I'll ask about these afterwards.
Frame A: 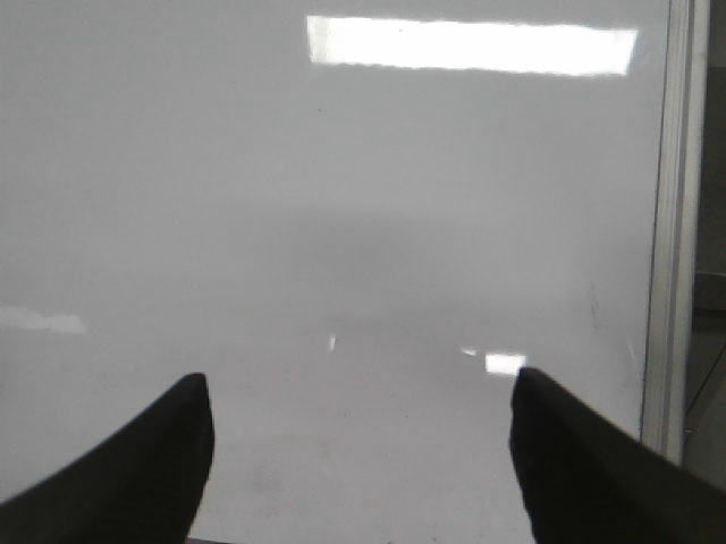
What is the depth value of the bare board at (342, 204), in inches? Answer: Roughly 11.4 in
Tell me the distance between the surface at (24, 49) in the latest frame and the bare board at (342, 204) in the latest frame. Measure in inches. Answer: Roughly 7.6 in
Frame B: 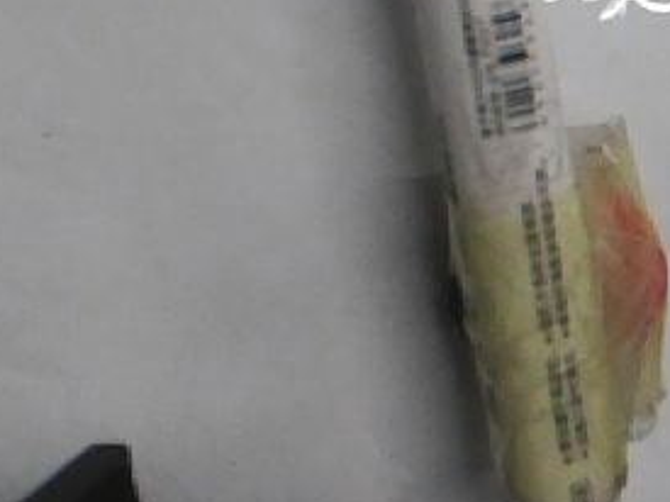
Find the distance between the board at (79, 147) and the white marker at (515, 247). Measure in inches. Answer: Roughly 2.5 in
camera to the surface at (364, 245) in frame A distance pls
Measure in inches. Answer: Roughly 11.3 in
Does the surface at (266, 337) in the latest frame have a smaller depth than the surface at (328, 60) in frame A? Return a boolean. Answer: True
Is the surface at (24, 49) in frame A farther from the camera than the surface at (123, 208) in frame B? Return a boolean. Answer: True
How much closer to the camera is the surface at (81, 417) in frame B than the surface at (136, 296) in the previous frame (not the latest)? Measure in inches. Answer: 4.5 in
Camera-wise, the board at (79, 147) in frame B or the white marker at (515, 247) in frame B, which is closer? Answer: The white marker
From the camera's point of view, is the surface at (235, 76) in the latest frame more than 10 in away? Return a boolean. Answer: False
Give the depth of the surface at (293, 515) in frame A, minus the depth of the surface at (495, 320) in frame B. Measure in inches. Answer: 5.1 in
